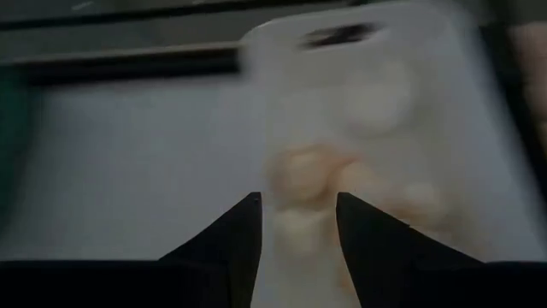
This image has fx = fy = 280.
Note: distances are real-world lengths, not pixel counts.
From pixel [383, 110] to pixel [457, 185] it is 7 cm.
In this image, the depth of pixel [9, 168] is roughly 26 cm.
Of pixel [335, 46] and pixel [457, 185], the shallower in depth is pixel [457, 185].
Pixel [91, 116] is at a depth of 28 cm.
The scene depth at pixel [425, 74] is 18 cm.
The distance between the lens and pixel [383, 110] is 20 cm.
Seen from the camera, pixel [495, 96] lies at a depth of 23 cm.
